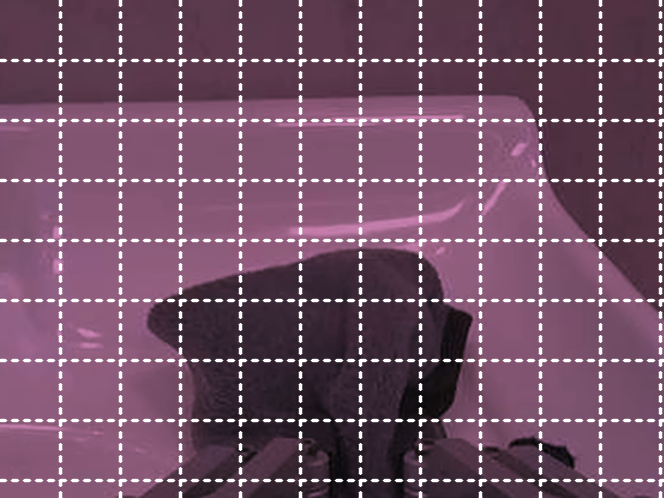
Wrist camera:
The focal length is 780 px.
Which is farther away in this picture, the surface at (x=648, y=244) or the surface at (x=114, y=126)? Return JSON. {"estimate": "surface at (x=648, y=244)"}
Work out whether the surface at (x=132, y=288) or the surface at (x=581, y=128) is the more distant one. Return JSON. {"estimate": "surface at (x=581, y=128)"}
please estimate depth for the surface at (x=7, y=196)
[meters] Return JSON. {"estimate_m": 0.313}
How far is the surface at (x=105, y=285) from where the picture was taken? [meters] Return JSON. {"estimate_m": 0.307}
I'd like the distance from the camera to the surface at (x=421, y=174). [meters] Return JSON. {"estimate_m": 0.339}
